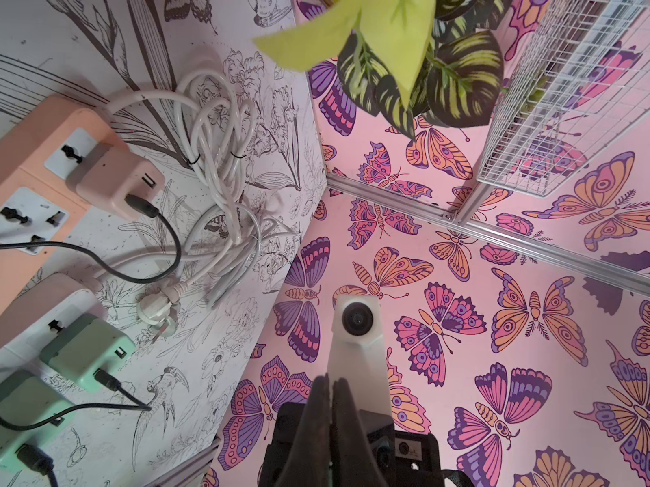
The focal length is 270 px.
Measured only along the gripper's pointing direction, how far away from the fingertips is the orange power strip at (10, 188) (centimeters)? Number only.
10.0
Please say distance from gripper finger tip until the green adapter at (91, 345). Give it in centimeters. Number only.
22.6
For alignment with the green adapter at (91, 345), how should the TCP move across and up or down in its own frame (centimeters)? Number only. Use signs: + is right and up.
(-19.0, -8.0)
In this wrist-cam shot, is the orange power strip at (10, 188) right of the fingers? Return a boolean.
False
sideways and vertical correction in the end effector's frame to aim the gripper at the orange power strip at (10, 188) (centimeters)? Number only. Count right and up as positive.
(-19.7, 3.8)
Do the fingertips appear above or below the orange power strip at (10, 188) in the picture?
Below
